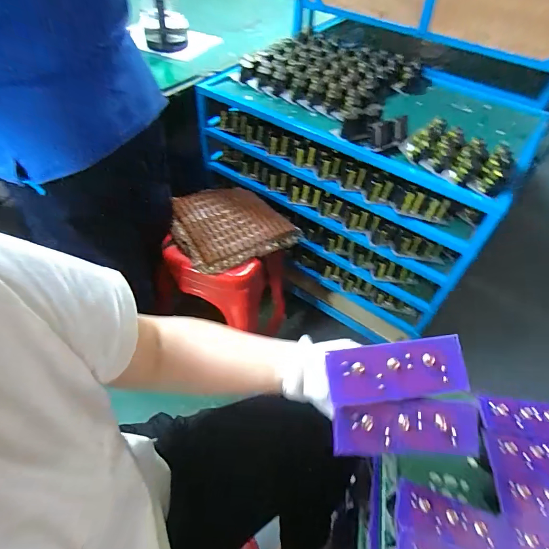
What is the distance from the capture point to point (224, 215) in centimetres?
104.0

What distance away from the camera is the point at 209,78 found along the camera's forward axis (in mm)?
1111

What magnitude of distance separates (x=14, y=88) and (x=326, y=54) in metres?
0.912

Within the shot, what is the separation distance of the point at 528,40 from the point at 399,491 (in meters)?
1.221

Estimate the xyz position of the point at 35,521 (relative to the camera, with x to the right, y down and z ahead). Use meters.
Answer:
(-0.148, 0.154, 0.228)

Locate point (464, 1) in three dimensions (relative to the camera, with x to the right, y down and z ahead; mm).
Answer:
(531, -761, 1022)

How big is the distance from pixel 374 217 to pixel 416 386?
2.268 feet

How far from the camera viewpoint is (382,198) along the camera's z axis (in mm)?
920

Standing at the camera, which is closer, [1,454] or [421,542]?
[1,454]

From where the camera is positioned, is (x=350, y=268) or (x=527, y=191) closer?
(x=350, y=268)

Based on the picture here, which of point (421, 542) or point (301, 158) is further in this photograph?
point (301, 158)

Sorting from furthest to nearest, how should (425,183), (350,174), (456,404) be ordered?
(350,174) → (425,183) → (456,404)

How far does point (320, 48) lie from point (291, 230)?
629 mm

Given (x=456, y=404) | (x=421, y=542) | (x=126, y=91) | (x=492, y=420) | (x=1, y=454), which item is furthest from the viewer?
(x=126, y=91)

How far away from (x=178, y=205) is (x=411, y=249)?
2.168 feet

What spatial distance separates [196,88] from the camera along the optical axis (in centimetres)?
104.6

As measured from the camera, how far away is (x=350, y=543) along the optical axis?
0.769 metres

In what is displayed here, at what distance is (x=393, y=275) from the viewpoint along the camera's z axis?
3.502ft

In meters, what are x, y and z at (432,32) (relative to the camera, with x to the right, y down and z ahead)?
(0.467, -0.718, 1.086)

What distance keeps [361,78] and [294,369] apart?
36.16 inches

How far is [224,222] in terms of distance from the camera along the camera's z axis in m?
1.024

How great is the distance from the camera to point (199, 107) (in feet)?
3.651

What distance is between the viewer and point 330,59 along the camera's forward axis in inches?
44.45
